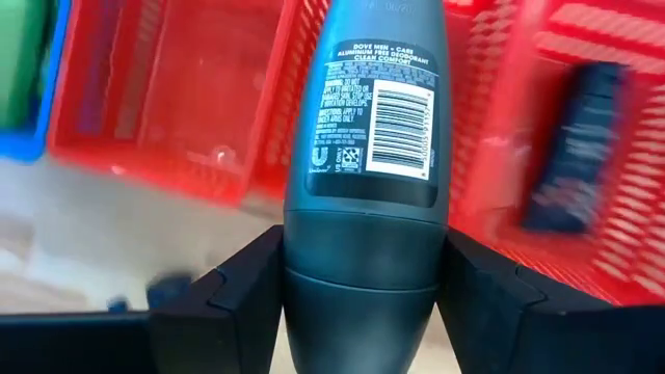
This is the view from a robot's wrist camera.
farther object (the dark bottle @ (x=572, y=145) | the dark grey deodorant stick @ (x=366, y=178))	the dark bottle
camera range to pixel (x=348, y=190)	79 millimetres
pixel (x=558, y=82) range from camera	208 millimetres
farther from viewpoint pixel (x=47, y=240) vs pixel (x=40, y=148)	pixel (x=47, y=240)
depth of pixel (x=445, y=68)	91 millimetres
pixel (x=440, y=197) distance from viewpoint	85 millimetres
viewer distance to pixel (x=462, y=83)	206 millimetres
